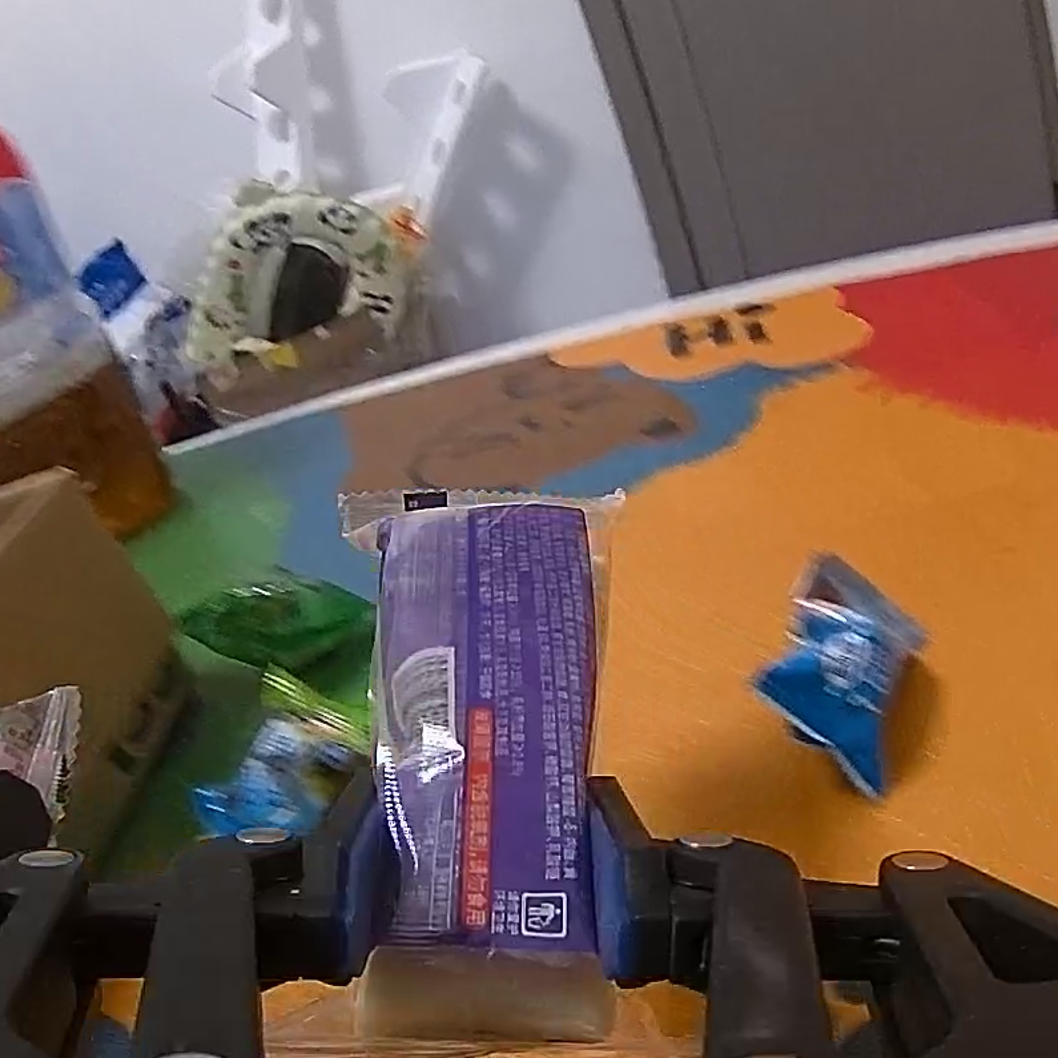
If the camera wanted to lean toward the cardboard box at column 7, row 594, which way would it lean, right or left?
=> Left.
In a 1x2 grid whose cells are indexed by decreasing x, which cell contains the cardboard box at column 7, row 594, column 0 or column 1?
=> Column 1.
